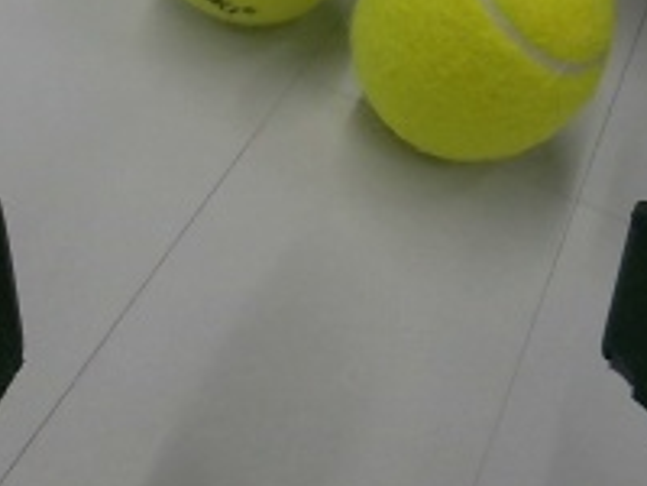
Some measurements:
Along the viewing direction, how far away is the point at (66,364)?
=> 15.7 cm
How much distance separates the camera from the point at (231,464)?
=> 15.1 cm
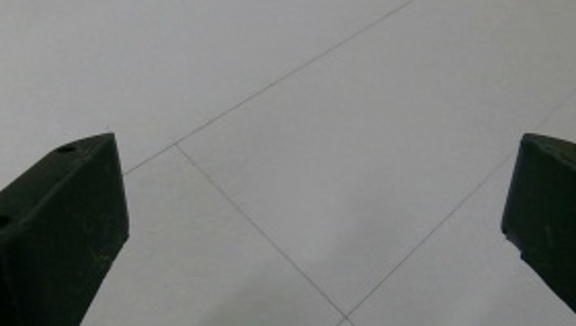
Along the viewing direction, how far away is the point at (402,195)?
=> 16.5 cm
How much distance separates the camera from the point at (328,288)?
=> 14.1 cm
